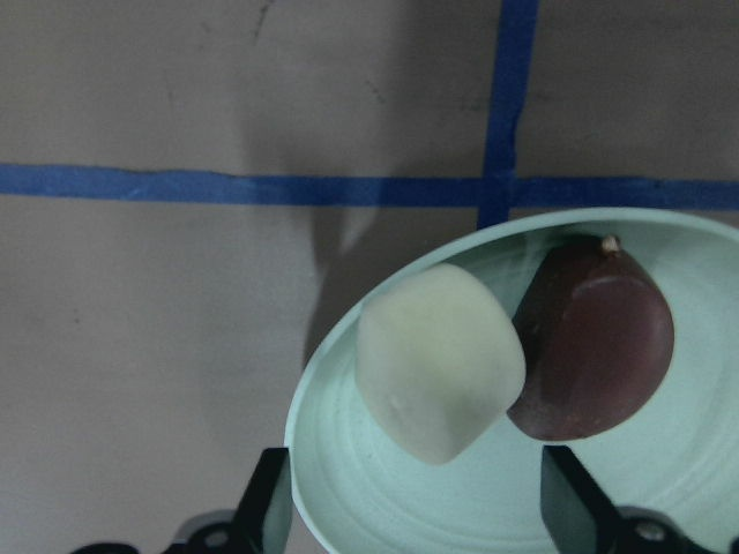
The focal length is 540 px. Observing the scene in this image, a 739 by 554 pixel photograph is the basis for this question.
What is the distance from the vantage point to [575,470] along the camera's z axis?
13.4 centimetres

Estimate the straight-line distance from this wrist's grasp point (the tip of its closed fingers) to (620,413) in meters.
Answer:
0.066

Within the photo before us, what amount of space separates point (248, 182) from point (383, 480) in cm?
13.9

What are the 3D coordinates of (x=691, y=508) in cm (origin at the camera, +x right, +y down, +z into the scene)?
(13.8, 10.0, 23.1)

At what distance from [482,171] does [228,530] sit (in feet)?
0.400

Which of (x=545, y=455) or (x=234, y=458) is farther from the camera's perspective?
(x=234, y=458)

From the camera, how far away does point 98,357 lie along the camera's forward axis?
20.6 centimetres

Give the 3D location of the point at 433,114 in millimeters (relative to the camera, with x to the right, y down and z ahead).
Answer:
(18, -49, 160)

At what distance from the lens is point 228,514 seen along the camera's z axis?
25.1 cm

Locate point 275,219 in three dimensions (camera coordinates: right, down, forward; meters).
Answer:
(-0.032, -0.020, 0.177)

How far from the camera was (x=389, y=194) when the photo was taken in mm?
172

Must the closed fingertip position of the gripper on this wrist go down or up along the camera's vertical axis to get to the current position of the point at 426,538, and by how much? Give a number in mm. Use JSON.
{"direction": "down", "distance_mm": 61}

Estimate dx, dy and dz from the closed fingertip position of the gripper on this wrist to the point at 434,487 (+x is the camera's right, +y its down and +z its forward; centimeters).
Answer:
(1.5, 3.4, 7.5)

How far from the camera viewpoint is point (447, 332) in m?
0.141

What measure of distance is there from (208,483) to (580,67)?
221 mm

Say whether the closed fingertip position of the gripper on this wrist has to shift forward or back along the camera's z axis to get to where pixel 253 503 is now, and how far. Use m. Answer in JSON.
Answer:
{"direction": "back", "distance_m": 0.039}

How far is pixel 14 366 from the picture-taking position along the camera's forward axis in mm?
209

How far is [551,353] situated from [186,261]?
12.3cm

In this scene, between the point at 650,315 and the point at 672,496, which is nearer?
the point at 650,315

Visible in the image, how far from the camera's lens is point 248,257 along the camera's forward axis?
18.4cm

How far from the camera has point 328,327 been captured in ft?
0.649

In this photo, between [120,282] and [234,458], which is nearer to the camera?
[120,282]

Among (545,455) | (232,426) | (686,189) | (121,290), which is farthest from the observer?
(232,426)

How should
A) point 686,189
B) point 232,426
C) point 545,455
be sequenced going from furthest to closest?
point 232,426, point 686,189, point 545,455

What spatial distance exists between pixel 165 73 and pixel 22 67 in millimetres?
42

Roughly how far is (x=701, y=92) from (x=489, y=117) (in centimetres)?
6.2

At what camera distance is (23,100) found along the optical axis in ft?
0.523
